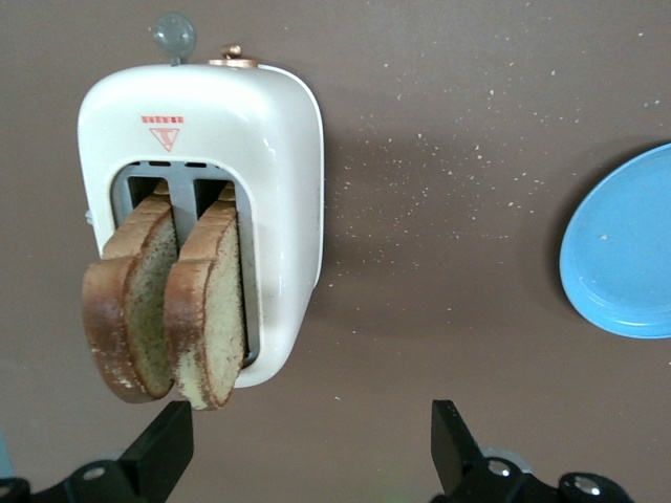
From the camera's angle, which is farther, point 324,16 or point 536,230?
point 536,230

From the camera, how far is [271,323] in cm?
27.3

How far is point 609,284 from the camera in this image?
0.406 metres

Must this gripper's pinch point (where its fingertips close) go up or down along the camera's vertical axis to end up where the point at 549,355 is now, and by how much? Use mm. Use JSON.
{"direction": "down", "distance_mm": 50}

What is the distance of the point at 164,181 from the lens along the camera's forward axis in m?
0.265

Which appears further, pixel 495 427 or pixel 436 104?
pixel 495 427

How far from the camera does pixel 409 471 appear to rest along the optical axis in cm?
54.5

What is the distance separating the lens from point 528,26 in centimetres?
32.9

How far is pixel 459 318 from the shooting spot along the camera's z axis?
1.457ft

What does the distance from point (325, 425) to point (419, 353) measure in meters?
0.165

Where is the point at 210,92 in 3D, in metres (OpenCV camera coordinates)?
(-0.070, -0.089, 0.219)

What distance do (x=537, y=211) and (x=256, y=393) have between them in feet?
1.269

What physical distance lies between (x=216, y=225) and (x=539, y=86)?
29.8 cm

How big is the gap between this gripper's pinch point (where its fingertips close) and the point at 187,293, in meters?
0.080

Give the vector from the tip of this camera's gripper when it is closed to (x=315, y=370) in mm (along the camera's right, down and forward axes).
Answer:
(-19, 76, 325)

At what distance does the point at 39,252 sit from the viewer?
0.452 metres

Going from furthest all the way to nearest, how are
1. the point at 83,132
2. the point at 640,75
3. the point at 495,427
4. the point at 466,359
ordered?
the point at 495,427 > the point at 466,359 > the point at 640,75 > the point at 83,132

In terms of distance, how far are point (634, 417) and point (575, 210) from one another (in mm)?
284

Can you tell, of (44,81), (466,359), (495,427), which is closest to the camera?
(44,81)

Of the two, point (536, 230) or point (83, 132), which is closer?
point (83, 132)

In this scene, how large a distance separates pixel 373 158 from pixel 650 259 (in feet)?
0.942

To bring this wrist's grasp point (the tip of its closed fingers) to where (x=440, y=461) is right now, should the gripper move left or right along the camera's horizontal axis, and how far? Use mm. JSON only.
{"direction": "right", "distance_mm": 44}

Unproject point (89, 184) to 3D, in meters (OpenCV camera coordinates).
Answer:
(-0.151, -0.043, 0.243)

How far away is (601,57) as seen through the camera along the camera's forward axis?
0.334 metres

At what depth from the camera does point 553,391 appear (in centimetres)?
47.4

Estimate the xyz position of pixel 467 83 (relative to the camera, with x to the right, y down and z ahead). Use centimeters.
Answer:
(11.1, -14.9, 35.0)

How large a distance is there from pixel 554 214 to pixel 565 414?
0.260 metres
